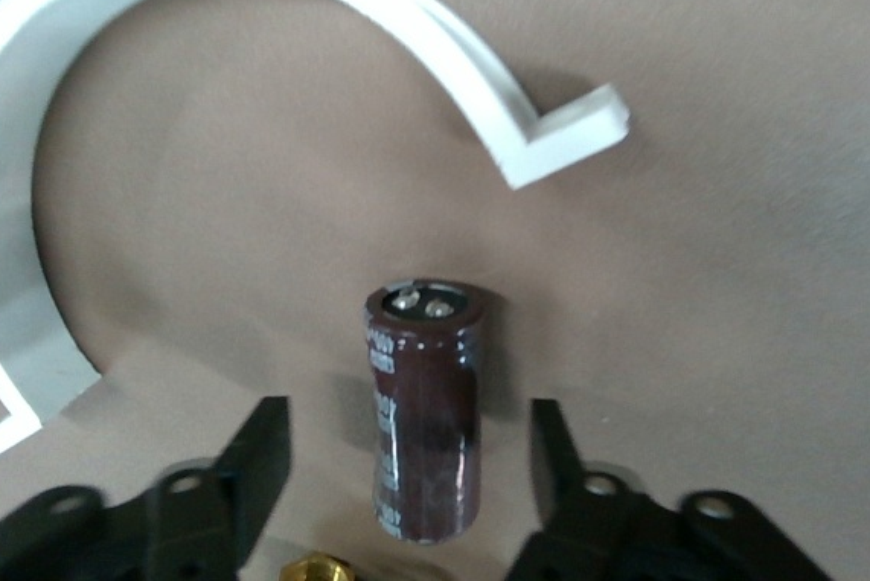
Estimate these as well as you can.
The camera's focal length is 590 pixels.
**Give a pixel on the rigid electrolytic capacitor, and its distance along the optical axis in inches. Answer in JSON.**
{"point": [425, 410], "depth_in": 5.5}

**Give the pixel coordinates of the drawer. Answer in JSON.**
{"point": null}

